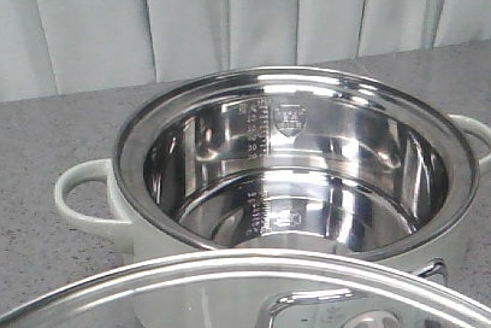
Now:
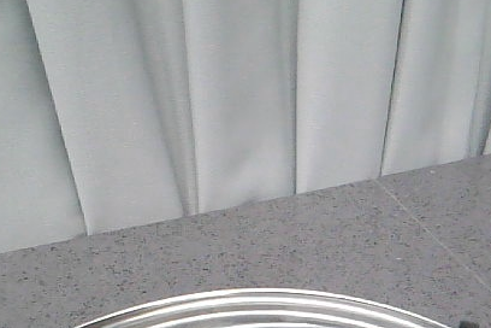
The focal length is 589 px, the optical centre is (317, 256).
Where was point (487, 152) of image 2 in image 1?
[436, 44]
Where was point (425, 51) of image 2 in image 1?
out of view
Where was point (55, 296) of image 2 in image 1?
hidden
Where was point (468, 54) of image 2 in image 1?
out of view
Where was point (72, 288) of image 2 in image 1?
hidden
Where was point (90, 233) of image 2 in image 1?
[159, 80]
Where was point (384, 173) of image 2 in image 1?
[360, 55]
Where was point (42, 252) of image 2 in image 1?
[129, 89]
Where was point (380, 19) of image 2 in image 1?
out of view
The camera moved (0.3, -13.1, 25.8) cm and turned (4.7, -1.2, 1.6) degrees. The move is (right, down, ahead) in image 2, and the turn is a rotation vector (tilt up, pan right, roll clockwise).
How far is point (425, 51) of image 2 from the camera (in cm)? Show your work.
In image 1: out of view, so can't triangulate
Depth by eye ≈ 53.1 cm
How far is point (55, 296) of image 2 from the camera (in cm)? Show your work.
In image 1: hidden, so can't triangulate
Depth by eye ≈ 43.1 cm
